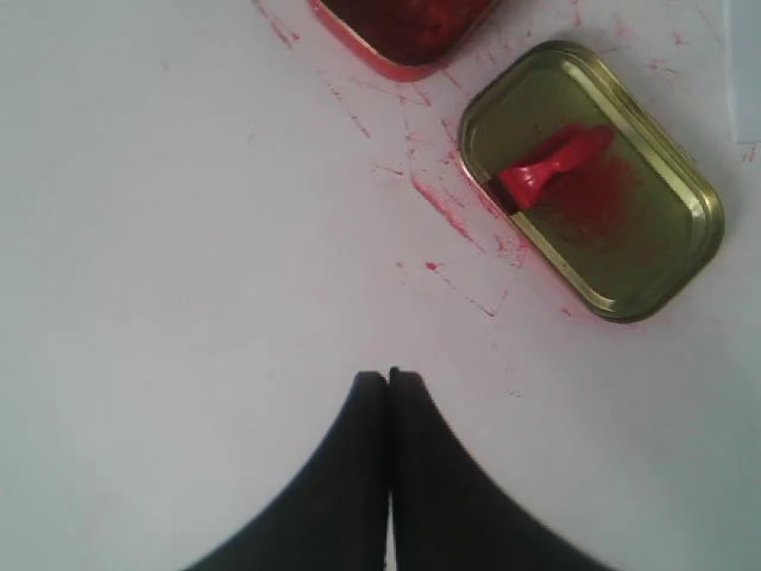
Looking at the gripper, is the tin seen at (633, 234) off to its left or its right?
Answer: Right
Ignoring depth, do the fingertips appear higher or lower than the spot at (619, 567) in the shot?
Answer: Higher
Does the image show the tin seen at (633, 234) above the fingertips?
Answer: Yes
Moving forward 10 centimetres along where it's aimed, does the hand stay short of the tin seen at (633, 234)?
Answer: Yes
